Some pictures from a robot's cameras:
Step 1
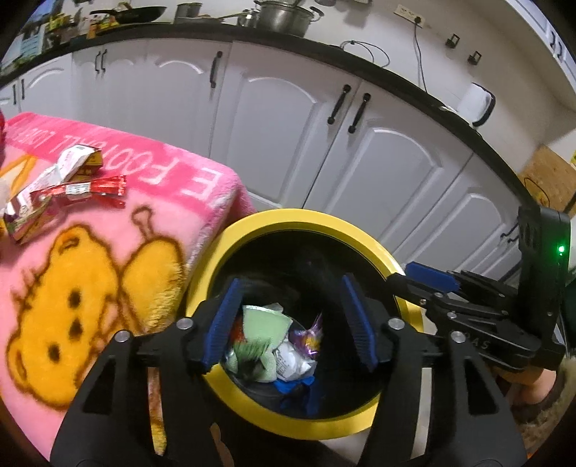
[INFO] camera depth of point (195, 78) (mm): 565
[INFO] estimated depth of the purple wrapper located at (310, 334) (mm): 360
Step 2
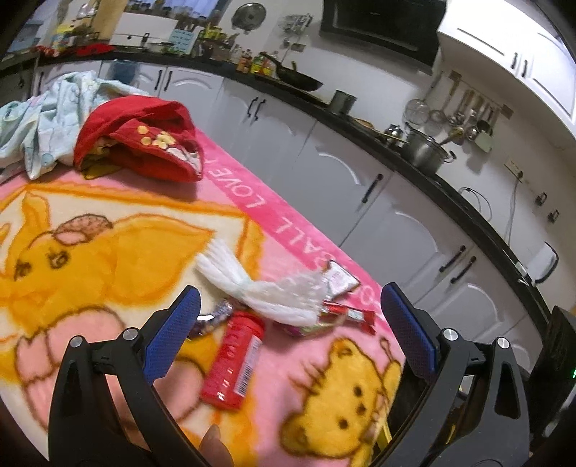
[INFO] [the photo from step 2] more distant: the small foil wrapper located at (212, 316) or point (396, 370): point (396, 370)
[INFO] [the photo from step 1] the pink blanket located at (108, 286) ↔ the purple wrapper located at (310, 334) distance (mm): 331
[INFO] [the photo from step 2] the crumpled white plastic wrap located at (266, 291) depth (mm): 180
